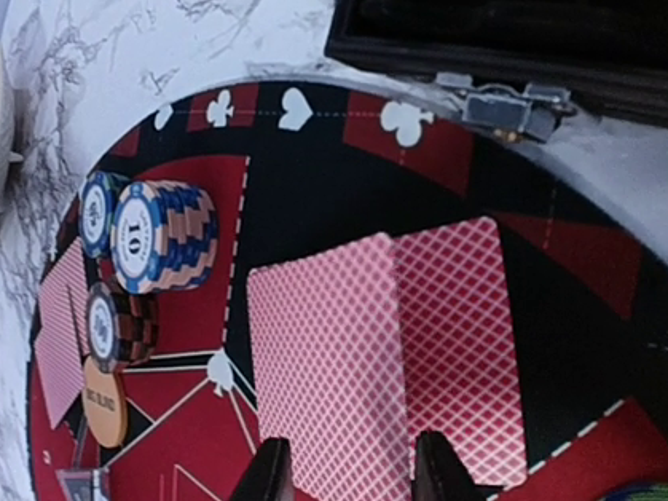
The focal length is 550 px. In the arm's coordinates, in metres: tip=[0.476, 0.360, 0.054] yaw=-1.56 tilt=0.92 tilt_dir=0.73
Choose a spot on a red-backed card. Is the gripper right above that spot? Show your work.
Red-backed card: at (326, 308)
Spot straight below the gripper: (450, 421)
Offset right in the image ≈ -0.036 m
Offset up in the image ≈ 0.027 m
Image right, in the arm's axes = (cos(yaw), sin(yaw)) = (cos(-1.56), sin(-1.56)) = (0.011, -1.000)
Image up, in the arm's axes = (-sin(yaw), cos(yaw)) = (1.000, 0.011)
Move = offset right * image right + offset up * image up = -0.036 * (0.011, -1.000) + 0.027 * (1.000, 0.011) = (0.027, 0.036) m
Target = tip + move = (0.476, 0.360) + (0.027, 0.036) = (0.503, 0.396) m
Length of the move = sqrt(0.027^2 + 0.036^2) = 0.045 m
Lined up (within 0.02 m)? 0.045 >= 0.02, so no
